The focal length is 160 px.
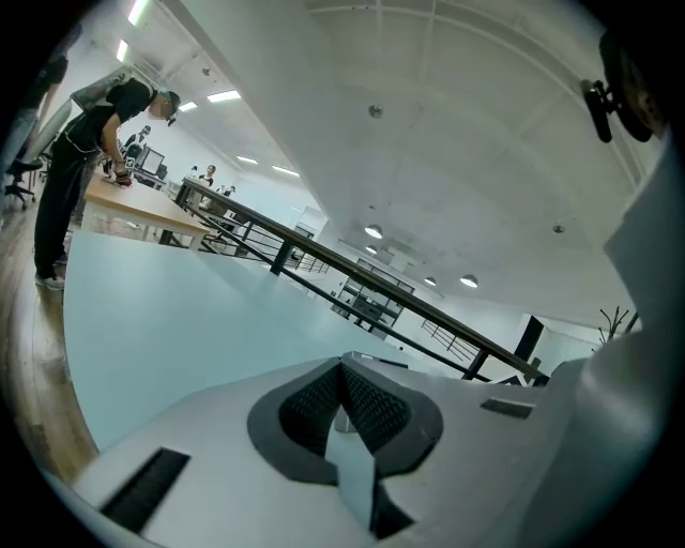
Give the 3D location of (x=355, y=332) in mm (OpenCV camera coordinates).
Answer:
(57, 249, 675)

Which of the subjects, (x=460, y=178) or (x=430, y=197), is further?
(x=430, y=197)

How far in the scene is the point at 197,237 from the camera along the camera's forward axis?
861 millimetres

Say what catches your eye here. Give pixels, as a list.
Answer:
- wooden desk (139, 215)

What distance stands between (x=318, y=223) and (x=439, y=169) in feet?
14.324

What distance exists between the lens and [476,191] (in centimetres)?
225.6

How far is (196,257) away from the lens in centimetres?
45.9

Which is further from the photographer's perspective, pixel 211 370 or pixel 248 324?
pixel 248 324

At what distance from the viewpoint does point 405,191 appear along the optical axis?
3408 millimetres

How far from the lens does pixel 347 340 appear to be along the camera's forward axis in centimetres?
54.7

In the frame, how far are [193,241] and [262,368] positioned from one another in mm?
1118

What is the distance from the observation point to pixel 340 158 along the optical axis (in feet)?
9.918

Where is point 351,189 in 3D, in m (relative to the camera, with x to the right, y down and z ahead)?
(0.244, -2.349, 4.170)

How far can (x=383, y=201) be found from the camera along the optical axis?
417.5 centimetres

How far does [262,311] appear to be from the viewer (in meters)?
0.428

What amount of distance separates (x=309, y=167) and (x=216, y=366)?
3.569m

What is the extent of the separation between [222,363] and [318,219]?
6.112 meters

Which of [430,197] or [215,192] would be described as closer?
[215,192]
